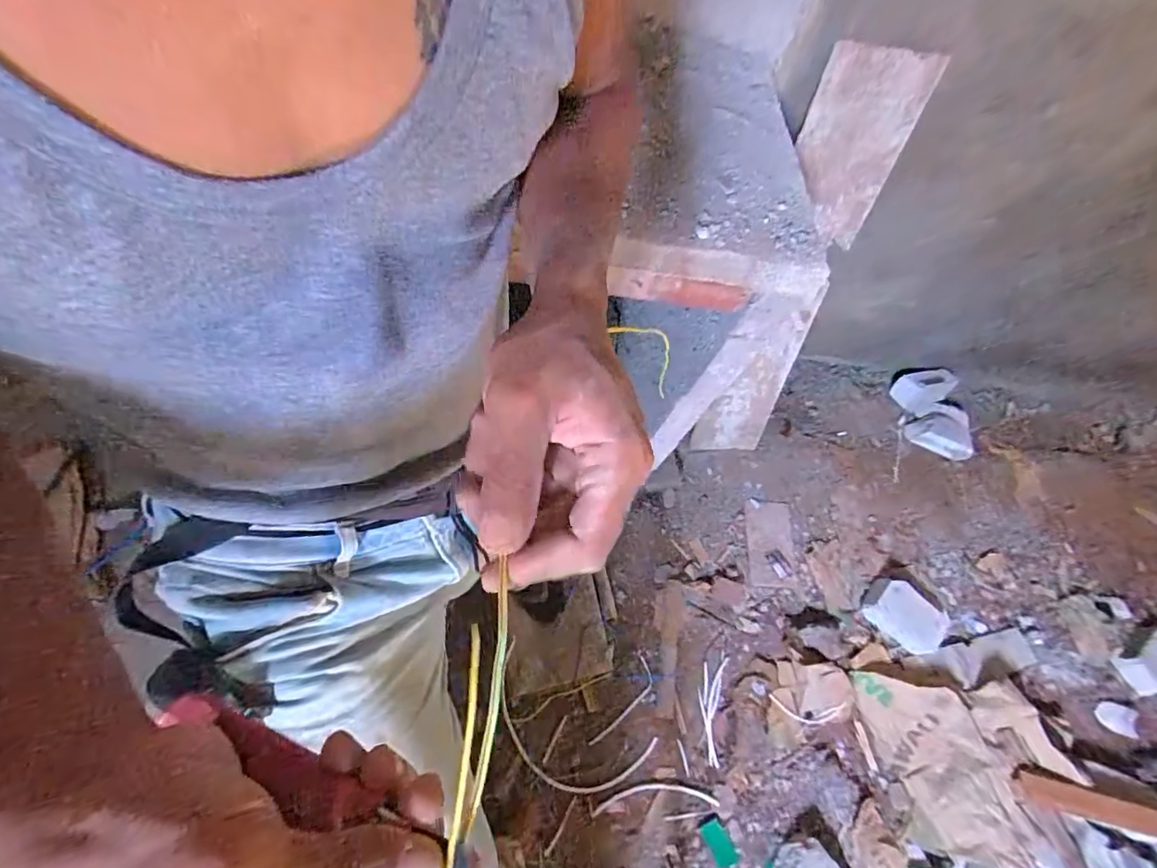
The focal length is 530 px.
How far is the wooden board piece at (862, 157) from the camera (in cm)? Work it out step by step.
Edges: (926, 52), (829, 245)
Real size: about 42.0 cm
Apparent size = sqrt((926 - 829)^2 + (245 - 52)^2) = 216 px
Distance from the camera = focal length * real size / apparent size = 530 * 42.0 / 216 = 103.1 cm
